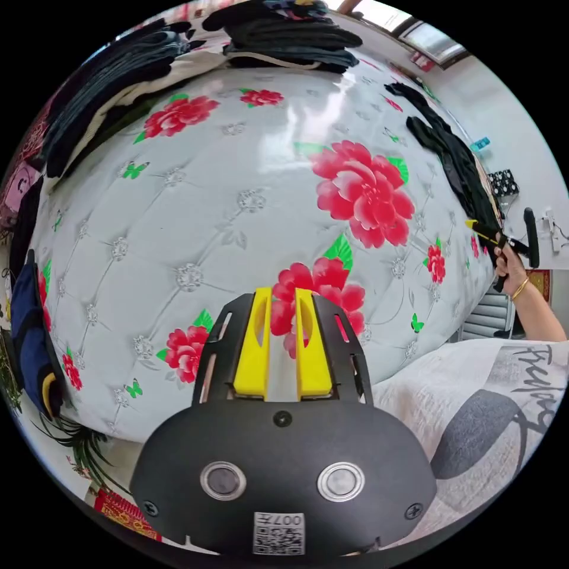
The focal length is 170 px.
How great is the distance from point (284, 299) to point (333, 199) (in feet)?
0.482

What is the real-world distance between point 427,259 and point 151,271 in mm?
418

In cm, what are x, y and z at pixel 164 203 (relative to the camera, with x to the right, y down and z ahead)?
(-15.5, -10.9, 16.1)

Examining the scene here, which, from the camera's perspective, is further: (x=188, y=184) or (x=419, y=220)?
(x=419, y=220)

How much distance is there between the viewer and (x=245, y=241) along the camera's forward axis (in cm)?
18.1

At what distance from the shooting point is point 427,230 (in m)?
0.230

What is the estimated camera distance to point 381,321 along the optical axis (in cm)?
21.2

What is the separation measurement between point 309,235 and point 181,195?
170 millimetres

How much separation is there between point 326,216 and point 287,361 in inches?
7.32

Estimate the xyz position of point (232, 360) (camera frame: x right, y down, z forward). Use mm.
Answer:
(-25, 32, 70)

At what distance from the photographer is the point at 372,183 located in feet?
0.690

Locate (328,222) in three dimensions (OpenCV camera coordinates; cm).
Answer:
(5.3, -8.5, 19.8)

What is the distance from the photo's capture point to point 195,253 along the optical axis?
0.170 meters

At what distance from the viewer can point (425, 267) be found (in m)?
0.228

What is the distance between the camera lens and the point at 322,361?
73mm

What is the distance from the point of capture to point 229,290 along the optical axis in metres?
0.178

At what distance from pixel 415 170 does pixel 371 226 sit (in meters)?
0.222

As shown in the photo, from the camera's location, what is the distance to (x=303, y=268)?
19.3cm

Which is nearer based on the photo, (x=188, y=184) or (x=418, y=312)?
(x=188, y=184)

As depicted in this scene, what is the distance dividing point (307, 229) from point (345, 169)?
126 mm
